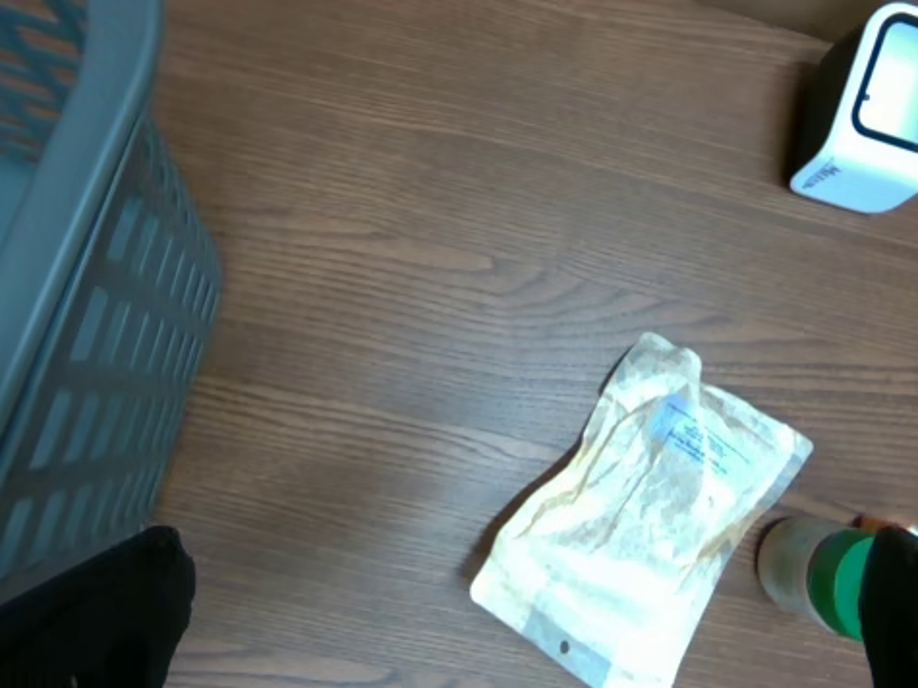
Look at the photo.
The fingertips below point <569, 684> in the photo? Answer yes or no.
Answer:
no
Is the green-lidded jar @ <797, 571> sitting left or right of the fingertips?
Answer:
right
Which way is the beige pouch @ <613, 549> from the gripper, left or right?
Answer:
right
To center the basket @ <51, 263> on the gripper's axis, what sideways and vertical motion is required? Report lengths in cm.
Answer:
left: 11.2 centimetres and up: 2.1 centimetres
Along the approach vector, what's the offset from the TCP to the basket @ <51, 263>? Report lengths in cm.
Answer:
~7.9 centimetres
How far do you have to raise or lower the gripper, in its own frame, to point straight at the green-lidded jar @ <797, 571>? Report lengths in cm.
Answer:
down: 23.6 centimetres
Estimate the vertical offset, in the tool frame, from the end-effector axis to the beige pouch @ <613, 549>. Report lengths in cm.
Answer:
down: 23.2 centimetres
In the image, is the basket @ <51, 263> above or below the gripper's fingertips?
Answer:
above
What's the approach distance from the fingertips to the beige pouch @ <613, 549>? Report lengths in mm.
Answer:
~240 millimetres
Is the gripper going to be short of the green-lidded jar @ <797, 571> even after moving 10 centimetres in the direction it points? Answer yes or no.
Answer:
yes
